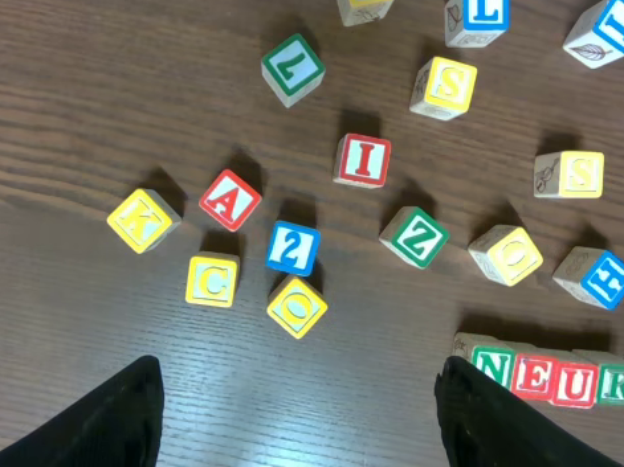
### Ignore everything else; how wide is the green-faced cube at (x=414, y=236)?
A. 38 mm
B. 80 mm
A. 38 mm

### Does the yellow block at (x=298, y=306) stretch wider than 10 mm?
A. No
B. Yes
B. Yes

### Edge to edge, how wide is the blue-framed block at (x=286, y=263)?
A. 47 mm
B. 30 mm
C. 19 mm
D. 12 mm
B. 30 mm

